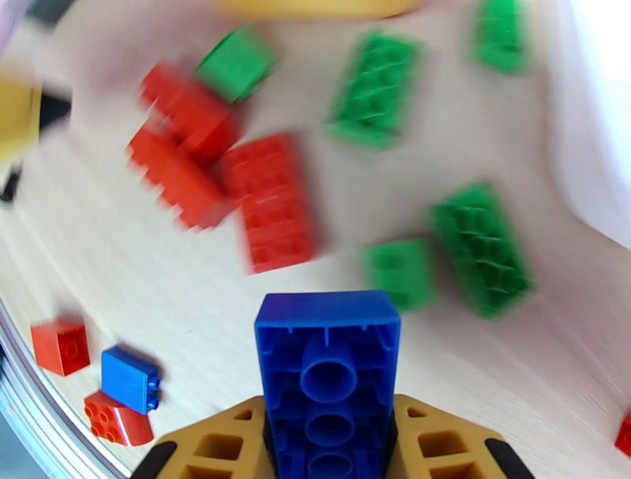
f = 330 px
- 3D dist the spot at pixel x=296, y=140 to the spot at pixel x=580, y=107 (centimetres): 19.8
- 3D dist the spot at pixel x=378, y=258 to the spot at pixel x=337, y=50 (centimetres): 12.7
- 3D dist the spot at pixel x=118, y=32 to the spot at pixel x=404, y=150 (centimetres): 24.8
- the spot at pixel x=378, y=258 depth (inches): 5.6
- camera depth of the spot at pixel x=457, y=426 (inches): 2.6
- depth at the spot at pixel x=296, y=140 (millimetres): 173
